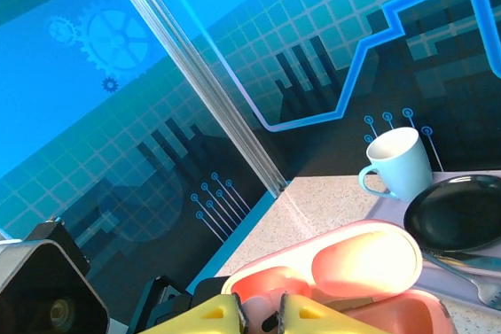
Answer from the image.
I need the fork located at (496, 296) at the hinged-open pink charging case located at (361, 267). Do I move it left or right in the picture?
Left
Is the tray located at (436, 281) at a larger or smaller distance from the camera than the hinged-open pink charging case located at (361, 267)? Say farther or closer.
Farther
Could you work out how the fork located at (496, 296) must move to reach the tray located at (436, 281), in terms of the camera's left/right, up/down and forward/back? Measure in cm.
3.5 centimetres left, 0.1 centimetres up and 5.9 centimetres forward
